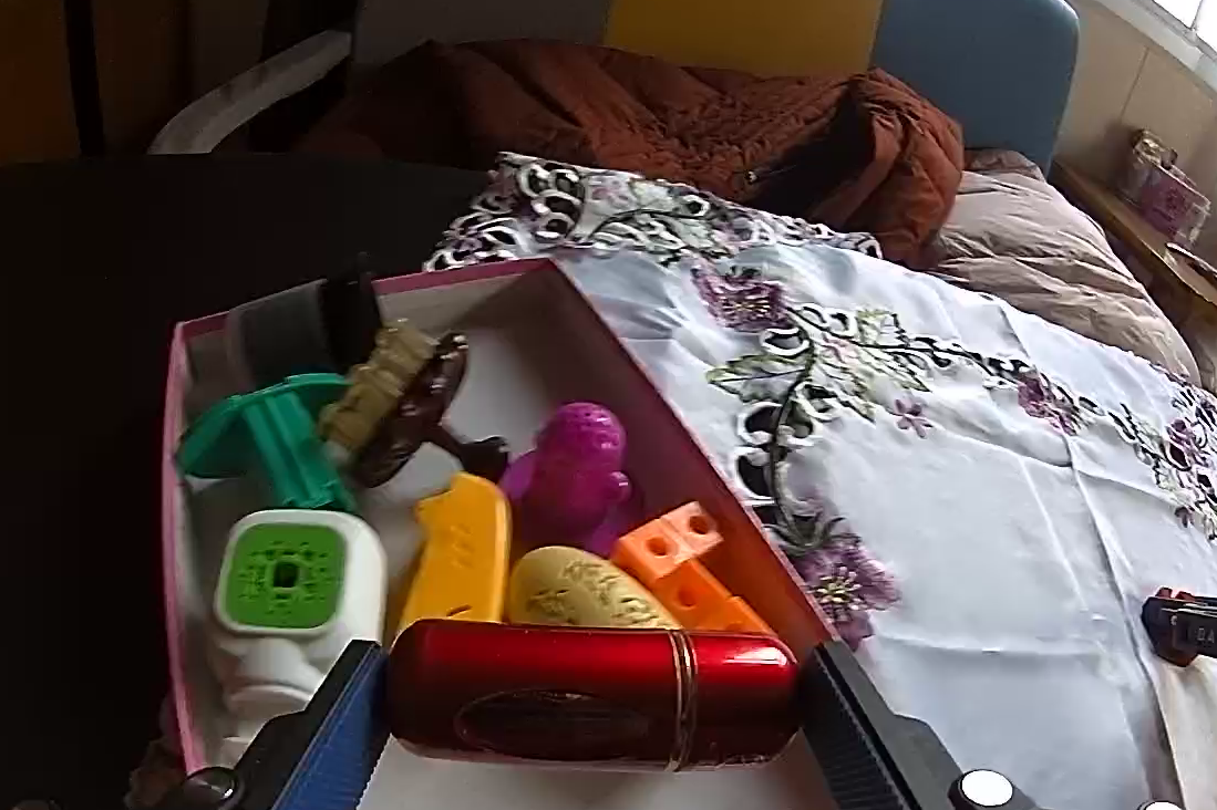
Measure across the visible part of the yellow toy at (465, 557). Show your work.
Real span: about 2.9 cm
Edge pixels: (417, 551), (508, 563)
Span in pixels = sqrt((508 - 417)^2 + (563 - 551)^2) = 92 px
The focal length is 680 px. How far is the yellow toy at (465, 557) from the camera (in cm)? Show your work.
Distance from the camera = focal length * real span / span in pixels = 680 * 2.9 / 92 = 21.4 cm
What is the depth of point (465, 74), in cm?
69.2
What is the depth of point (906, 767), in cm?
7.6
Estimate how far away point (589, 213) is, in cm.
42.4
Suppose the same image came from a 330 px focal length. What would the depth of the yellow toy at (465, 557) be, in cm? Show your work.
Distance from the camera = focal length * real span / span in pixels = 330 * 2.9 / 92 = 10.4 cm
